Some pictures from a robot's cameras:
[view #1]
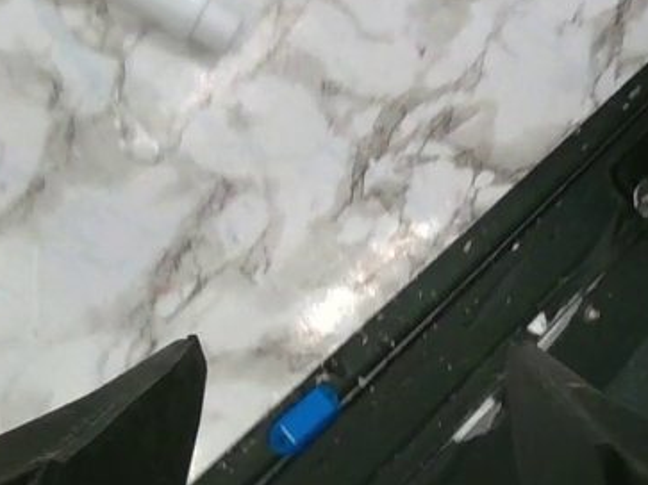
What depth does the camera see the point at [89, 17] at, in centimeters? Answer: 38.7
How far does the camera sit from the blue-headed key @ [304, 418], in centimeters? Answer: 40.5
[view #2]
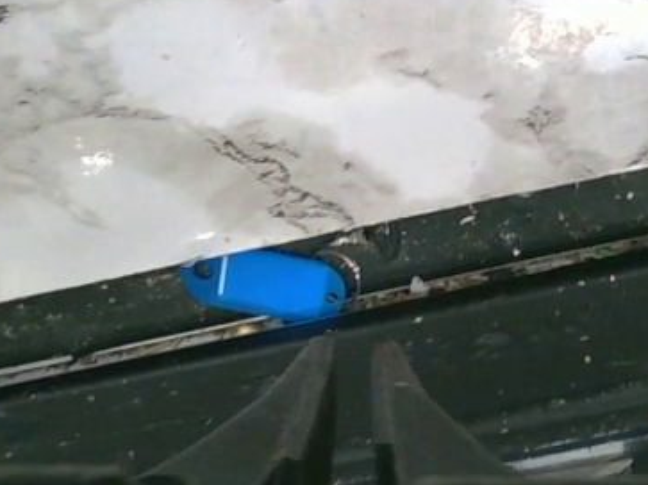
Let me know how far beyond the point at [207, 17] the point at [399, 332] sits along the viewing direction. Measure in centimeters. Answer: 3.9
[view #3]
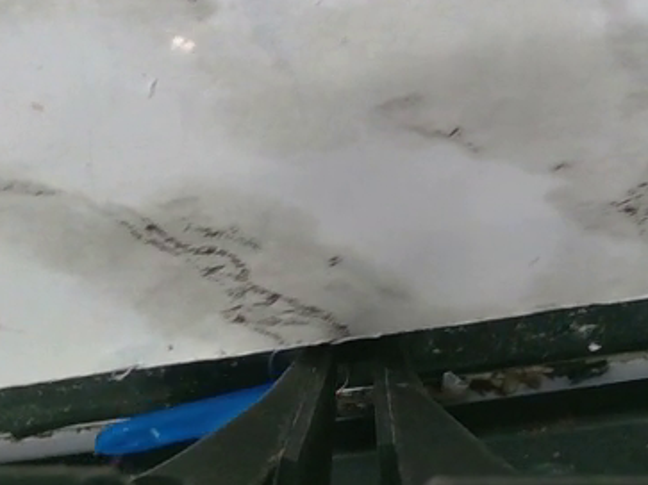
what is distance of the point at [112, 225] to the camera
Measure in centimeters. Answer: 11.8
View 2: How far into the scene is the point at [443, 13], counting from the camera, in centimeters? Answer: 16.2
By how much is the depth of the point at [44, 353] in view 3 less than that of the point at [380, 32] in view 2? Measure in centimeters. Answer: 2.6
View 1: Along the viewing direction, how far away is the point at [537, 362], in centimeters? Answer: 12.8
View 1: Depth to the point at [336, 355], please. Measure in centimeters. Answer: 41.3
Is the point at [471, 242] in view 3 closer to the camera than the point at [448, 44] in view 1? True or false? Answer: true
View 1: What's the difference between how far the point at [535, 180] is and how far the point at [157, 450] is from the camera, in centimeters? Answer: 34.9
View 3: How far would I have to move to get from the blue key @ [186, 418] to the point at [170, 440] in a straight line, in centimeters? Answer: 0.7
